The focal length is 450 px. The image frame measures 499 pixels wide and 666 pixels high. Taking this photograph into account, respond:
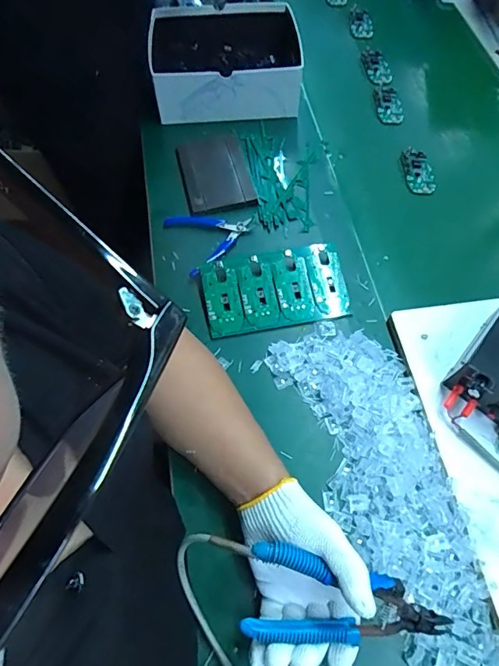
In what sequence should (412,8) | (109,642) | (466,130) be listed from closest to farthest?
(109,642) < (466,130) < (412,8)

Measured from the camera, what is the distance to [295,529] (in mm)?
393

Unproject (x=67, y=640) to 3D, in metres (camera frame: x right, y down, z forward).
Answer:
(-0.101, 0.171, 0.250)

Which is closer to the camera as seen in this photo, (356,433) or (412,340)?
(356,433)

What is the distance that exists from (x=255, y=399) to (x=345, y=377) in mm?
109

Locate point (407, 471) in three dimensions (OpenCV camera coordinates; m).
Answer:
(0.170, 0.149, 0.484)

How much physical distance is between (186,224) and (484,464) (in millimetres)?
480

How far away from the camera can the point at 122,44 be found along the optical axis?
25.07 inches

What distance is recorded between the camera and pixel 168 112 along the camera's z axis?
2.389 feet

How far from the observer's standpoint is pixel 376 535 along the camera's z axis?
460 mm

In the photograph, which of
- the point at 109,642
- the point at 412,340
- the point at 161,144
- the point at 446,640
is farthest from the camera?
the point at 161,144

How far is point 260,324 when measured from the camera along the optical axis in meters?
0.572

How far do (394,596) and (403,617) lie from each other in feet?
0.085

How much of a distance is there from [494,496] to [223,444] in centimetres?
29.6

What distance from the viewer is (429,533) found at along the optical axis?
46.7 centimetres

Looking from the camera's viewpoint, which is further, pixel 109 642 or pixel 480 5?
pixel 480 5

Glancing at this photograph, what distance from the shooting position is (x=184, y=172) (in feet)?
2.199

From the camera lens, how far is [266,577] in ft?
1.405

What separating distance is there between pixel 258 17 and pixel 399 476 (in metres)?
0.731

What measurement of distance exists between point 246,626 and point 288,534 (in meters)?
0.090

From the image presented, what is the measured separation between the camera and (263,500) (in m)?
0.423

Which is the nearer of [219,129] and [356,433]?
[356,433]

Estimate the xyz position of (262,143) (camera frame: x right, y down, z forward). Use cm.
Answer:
(2.0, -29.8, 70.8)
